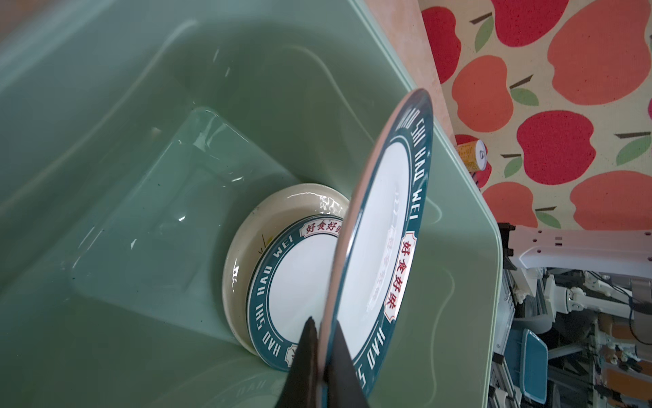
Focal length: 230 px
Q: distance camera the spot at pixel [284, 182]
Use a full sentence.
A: The camera sees the spot at pixel [284, 182] at a depth of 12.1 in.
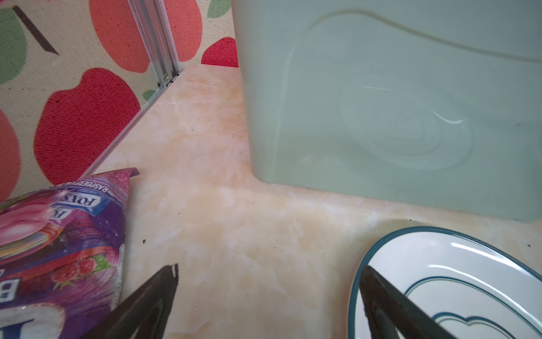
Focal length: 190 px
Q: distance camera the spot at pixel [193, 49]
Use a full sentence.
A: The camera sees the spot at pixel [193, 49] at a depth of 15.4 in.
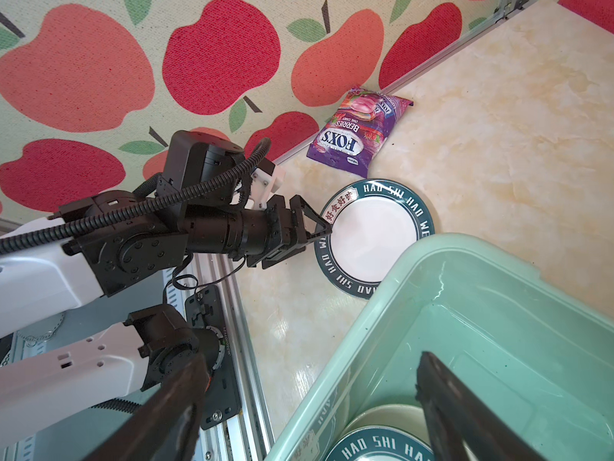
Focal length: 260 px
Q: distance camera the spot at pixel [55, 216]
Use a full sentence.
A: The camera sees the spot at pixel [55, 216] at a depth of 6.9 in.
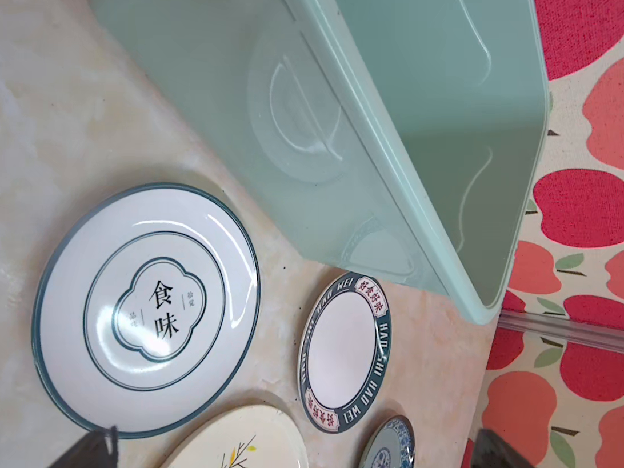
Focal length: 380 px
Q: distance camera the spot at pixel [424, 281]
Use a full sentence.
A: The camera sees the spot at pixel [424, 281] at a depth of 11.6 in.
